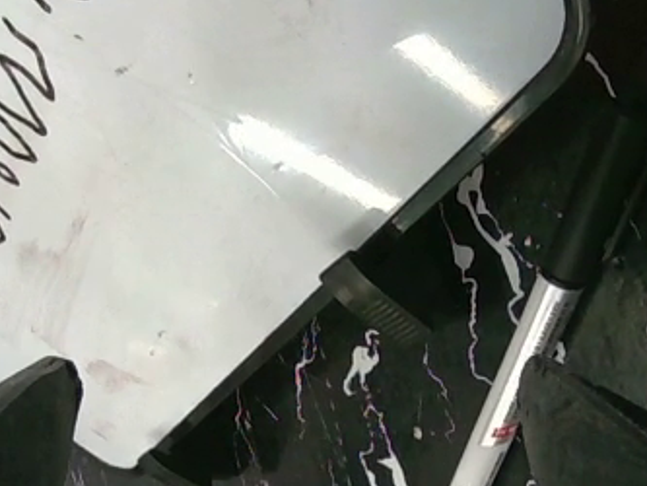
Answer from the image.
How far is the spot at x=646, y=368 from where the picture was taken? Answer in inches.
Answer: In camera coordinates, the spot at x=646, y=368 has a depth of 7 inches.
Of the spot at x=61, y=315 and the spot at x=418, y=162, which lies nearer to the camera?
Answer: For the spot at x=61, y=315 versus the spot at x=418, y=162, closer to the camera is the spot at x=418, y=162.
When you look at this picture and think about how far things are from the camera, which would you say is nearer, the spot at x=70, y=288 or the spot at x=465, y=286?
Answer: Looking at the spot at x=70, y=288 and the spot at x=465, y=286, the camera sits closer to the spot at x=465, y=286.
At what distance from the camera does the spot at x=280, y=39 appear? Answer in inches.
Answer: The spot at x=280, y=39 has a depth from the camera of 7 inches.
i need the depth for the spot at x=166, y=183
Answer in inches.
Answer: The camera's distance to the spot at x=166, y=183 comes out to 8 inches.
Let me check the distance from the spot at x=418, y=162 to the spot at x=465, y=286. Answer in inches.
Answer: From the spot at x=418, y=162 to the spot at x=465, y=286 it is 2 inches.
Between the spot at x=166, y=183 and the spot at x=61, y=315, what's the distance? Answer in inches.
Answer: Measured point to point, the spot at x=166, y=183 and the spot at x=61, y=315 are 4 inches apart.
